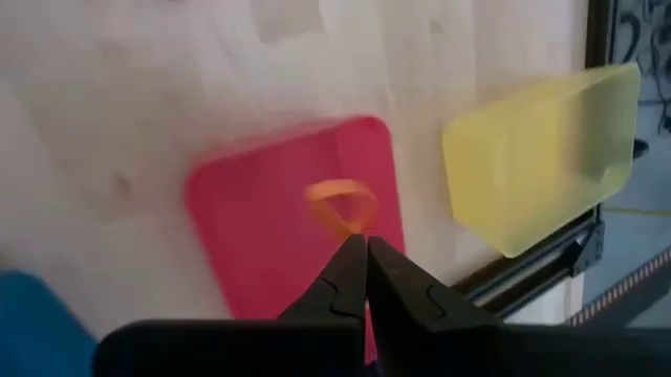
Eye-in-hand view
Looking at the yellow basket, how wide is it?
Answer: Approximately 134 millimetres
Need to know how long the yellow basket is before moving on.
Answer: Approximately 191 millimetres
